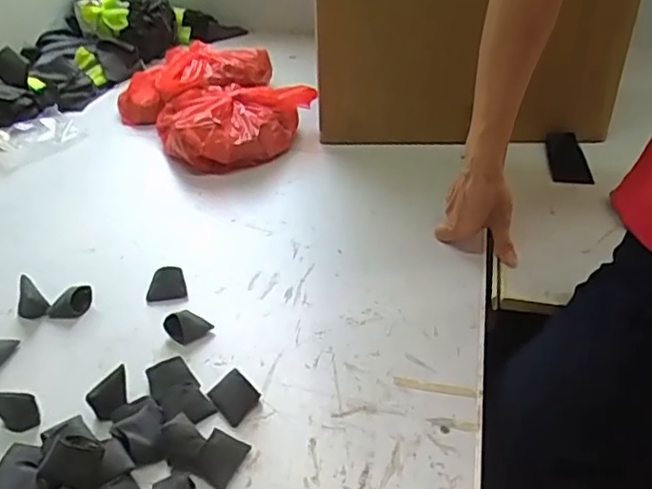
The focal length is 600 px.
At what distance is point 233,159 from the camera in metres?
0.864

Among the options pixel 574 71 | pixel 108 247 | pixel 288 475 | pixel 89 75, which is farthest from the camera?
pixel 89 75

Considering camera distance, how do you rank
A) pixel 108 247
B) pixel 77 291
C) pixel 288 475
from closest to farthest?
pixel 288 475 → pixel 77 291 → pixel 108 247

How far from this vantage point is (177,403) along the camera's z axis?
20.68 inches

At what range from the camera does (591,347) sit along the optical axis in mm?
517

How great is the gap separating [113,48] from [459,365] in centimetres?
96.0

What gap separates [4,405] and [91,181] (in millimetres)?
432

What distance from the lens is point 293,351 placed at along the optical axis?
60.5 centimetres

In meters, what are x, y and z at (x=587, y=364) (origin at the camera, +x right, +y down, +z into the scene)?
(0.225, 0.104, 0.516)

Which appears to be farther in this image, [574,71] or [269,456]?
[574,71]

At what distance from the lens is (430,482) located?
0.481 meters

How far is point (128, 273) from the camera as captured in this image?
70.6cm

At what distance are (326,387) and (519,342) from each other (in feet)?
0.710

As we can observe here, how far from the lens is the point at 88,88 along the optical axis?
111.8cm

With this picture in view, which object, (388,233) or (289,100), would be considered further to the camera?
(289,100)

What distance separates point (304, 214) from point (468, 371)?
319 millimetres

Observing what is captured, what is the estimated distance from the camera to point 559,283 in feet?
2.163

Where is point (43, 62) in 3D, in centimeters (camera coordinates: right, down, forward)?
(-51.5, -33.2, 109.2)

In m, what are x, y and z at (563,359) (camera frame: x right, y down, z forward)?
(0.210, 0.101, 0.530)

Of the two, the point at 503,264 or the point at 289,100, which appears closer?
the point at 503,264

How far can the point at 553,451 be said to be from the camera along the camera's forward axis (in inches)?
20.59

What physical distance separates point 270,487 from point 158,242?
1.215ft

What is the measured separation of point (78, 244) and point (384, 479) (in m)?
0.488
